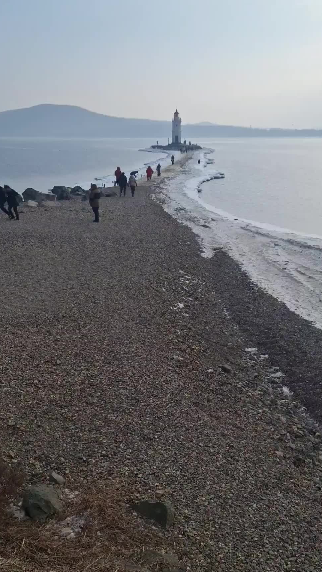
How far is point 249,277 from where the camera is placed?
13.0 metres

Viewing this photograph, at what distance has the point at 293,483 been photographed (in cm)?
474

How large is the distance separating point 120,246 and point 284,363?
7287 millimetres

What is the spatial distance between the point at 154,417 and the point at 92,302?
375 centimetres

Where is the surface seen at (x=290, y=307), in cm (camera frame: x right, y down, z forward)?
(301, 49, 1084)

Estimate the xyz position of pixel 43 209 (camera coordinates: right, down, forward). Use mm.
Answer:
(-5176, -3370, 20522)

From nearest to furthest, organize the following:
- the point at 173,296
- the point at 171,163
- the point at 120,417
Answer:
the point at 120,417 < the point at 173,296 < the point at 171,163

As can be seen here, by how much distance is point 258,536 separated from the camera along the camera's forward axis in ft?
12.7

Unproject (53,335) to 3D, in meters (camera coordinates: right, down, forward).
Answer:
(-1.62, 0.74, 7.03)

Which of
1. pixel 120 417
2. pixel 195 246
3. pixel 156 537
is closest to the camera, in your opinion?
pixel 156 537

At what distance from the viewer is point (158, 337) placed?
768 cm

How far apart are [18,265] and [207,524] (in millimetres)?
8432

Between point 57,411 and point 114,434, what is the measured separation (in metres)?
0.71

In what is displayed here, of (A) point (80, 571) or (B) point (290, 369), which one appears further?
(B) point (290, 369)

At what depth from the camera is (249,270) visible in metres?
13.9

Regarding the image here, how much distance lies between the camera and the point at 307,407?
259 inches

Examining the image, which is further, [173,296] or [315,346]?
[173,296]

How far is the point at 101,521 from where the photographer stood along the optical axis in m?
3.59

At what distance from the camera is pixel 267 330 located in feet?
30.2

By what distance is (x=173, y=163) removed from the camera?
195 feet

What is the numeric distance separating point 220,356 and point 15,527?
4.89 m

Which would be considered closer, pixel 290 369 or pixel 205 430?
pixel 205 430

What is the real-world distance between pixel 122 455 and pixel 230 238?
14550 mm
